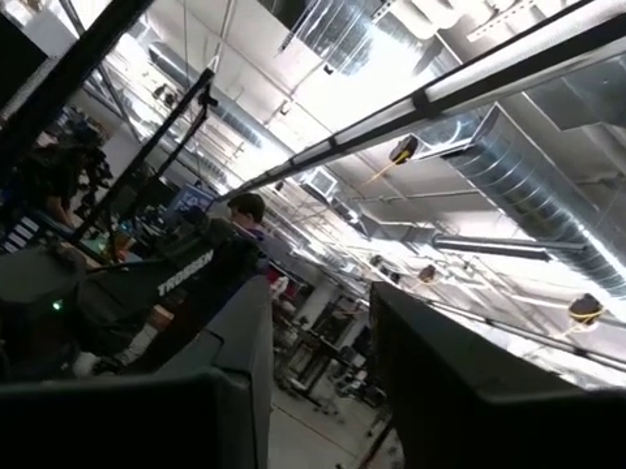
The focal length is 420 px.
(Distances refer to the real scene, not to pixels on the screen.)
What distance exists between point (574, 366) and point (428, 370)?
18.261 ft

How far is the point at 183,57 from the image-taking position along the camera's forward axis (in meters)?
5.123

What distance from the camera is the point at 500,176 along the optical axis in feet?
10.042

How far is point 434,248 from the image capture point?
514.5 cm

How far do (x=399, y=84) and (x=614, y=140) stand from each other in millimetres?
1350

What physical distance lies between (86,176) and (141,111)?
324.4 centimetres

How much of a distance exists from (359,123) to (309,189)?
2901 millimetres

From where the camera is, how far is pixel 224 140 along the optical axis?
563.1cm

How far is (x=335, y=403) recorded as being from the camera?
5154 millimetres

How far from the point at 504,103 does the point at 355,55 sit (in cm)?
104.6

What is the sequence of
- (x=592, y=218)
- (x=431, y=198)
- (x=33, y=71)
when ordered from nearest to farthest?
(x=33, y=71)
(x=592, y=218)
(x=431, y=198)

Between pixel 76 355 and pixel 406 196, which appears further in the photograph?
pixel 406 196

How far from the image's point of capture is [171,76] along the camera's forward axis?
16.678ft

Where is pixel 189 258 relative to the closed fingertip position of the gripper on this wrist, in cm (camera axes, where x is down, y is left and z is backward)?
(1.1, 15.0, -38.6)

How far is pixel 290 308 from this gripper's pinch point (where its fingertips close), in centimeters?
541.9

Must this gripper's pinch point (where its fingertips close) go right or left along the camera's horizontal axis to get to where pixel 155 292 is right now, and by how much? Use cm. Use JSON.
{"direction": "left", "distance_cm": 17.1}

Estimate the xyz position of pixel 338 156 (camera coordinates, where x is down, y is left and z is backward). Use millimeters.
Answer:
(-635, -201, -3496)

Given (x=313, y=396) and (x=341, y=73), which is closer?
(x=341, y=73)

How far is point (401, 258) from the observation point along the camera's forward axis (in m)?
5.780

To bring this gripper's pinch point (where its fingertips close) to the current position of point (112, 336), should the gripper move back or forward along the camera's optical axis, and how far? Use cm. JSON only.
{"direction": "forward", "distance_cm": 27.1}

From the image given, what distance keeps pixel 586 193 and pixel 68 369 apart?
3.633 m

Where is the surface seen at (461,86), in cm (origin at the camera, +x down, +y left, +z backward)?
(-64.4, -64.0, -188.1)

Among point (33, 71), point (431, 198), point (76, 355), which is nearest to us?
point (76, 355)

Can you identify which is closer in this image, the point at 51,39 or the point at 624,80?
the point at 624,80

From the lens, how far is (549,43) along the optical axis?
56.35 inches

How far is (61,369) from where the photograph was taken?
36.3 cm

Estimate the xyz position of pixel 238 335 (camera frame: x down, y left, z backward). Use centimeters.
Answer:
(1.7, 1.3, -7.2)
